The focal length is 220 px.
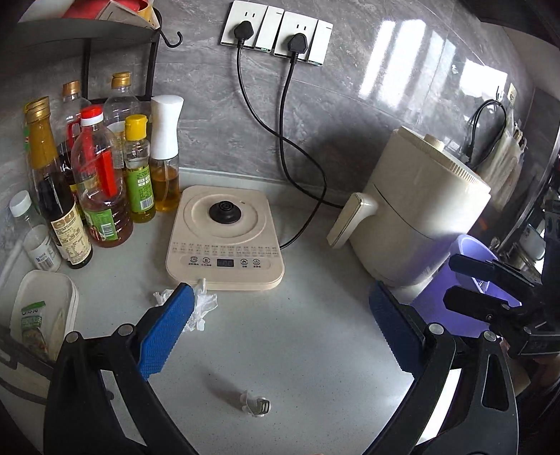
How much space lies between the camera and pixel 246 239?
342 millimetres

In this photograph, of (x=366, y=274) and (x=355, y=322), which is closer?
(x=355, y=322)

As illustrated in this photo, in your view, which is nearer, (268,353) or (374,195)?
(268,353)

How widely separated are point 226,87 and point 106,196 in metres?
0.262

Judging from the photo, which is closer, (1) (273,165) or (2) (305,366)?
(2) (305,366)

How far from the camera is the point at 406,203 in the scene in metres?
0.297

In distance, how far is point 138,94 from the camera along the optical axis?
27.7 centimetres

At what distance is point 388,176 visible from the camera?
33.3cm

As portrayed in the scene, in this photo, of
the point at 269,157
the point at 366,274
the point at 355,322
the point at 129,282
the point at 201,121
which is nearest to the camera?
the point at 129,282

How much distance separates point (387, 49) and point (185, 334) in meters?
0.570

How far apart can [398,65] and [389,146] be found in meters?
0.186

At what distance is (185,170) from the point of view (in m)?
0.409

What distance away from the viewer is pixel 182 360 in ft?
0.673

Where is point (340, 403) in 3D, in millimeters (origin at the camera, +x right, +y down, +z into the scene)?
(76, 221, 203)

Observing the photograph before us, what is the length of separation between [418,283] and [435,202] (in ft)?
0.632

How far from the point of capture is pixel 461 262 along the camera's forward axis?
173 mm

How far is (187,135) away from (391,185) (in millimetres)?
375

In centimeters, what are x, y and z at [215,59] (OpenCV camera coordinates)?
(-10.7, -27.9, 27.8)

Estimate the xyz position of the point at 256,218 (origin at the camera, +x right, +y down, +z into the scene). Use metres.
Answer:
(-0.041, -0.016, 0.386)

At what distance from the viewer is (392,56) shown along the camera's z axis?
288mm

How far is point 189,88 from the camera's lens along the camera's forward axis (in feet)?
0.997

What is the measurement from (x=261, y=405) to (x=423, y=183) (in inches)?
13.41

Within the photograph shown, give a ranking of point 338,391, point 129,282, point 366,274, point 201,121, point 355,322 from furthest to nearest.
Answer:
point 366,274 > point 201,121 > point 355,322 > point 129,282 > point 338,391
